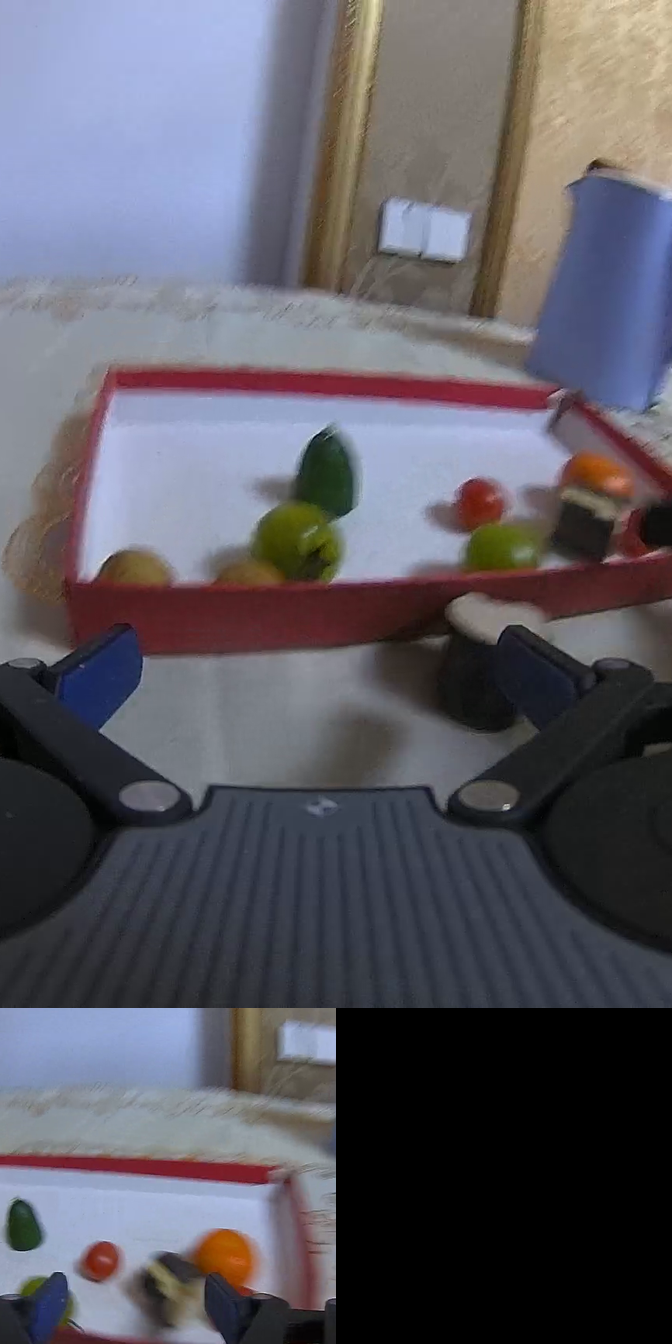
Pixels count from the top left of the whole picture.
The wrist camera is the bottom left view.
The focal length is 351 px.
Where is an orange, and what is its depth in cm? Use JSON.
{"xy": [224, 1256], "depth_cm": 20.3}
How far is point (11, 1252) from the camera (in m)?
0.26
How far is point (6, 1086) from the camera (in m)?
1.03
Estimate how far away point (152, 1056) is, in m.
0.93
